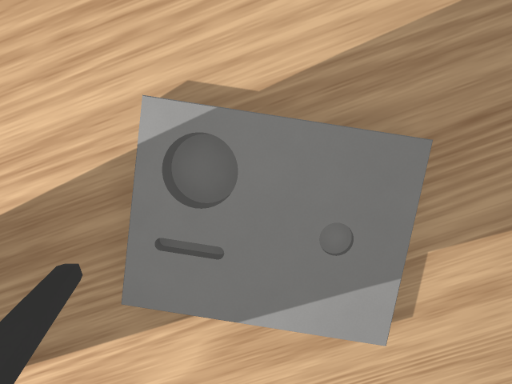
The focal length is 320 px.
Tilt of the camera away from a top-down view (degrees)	8°
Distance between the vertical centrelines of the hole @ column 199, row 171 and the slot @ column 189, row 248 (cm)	4.0 cm
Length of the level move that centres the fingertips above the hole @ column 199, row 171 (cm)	4.4 cm
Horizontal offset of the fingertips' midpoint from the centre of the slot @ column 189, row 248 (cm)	5.0 cm
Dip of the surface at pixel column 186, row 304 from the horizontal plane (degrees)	0°
